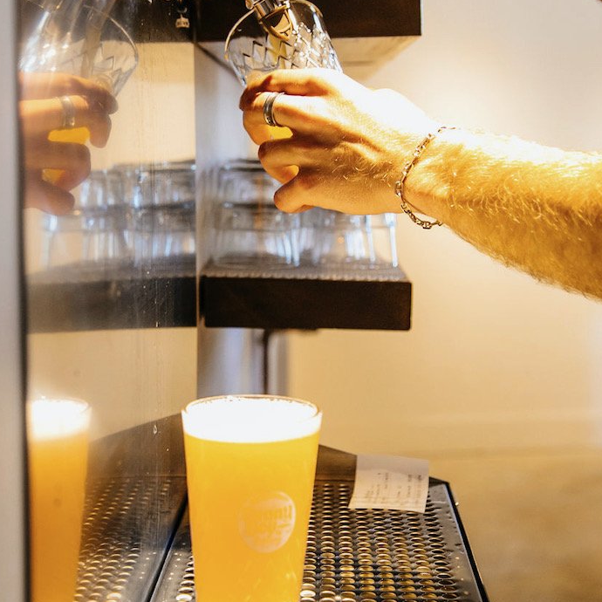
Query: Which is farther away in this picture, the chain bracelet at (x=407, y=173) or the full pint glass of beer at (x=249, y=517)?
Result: chain bracelet
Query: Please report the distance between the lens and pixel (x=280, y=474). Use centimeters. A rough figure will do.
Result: 68
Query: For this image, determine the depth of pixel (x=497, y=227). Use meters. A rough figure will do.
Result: 0.79
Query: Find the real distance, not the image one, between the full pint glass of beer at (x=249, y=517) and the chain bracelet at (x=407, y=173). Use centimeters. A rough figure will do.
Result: 26
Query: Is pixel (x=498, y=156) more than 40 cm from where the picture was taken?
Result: Yes.
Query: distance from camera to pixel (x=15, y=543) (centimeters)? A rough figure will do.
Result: 55
